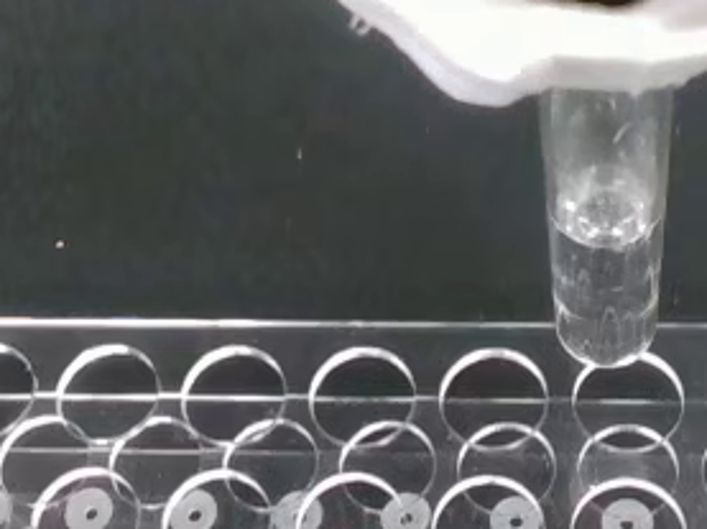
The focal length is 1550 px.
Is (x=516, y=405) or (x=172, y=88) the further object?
(x=172, y=88)

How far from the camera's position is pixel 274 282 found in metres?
0.374

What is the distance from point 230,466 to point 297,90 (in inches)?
4.14

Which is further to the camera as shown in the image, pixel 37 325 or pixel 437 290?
pixel 437 290

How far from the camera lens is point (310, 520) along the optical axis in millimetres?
339

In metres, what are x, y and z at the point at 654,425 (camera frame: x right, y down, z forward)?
(0.066, 0.035, 0.337)

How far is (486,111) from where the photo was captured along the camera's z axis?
0.389m

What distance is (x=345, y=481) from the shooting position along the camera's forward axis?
0.340m

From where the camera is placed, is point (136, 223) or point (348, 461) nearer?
point (348, 461)

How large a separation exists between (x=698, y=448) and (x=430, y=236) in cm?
8.3

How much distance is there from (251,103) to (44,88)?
0.056m

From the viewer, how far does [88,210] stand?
0.392 metres

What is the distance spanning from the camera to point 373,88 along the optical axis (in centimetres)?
39.7

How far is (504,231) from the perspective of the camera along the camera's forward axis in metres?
0.372

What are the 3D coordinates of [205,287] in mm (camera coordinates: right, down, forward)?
(-36, 6, 377)

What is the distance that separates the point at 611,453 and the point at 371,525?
0.054m

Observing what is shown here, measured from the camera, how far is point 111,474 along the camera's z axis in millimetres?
348
